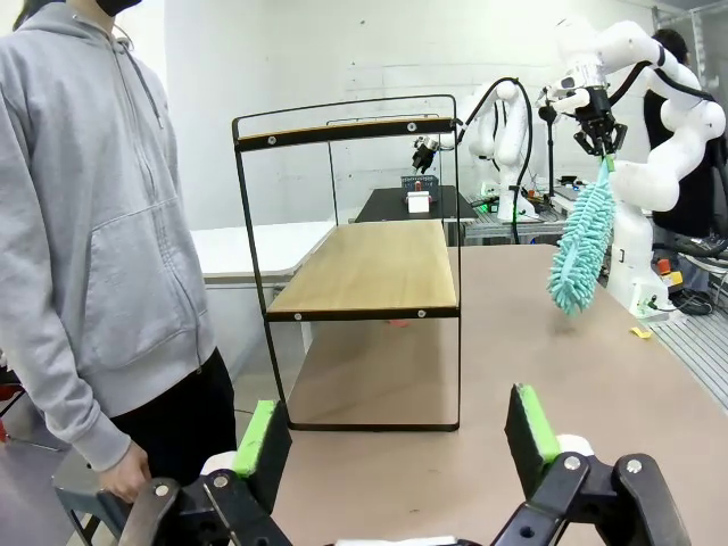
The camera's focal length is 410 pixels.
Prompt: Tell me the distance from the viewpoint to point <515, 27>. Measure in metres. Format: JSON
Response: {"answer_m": 3.052}

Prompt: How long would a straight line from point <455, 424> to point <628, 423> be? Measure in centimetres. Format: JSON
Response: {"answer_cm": 21.9}

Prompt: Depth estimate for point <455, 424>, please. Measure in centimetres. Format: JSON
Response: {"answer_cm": 45.2}

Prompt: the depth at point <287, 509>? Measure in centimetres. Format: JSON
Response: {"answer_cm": 35.4}

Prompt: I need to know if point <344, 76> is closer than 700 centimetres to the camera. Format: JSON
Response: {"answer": true}

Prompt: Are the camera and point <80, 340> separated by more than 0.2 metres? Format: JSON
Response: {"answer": true}

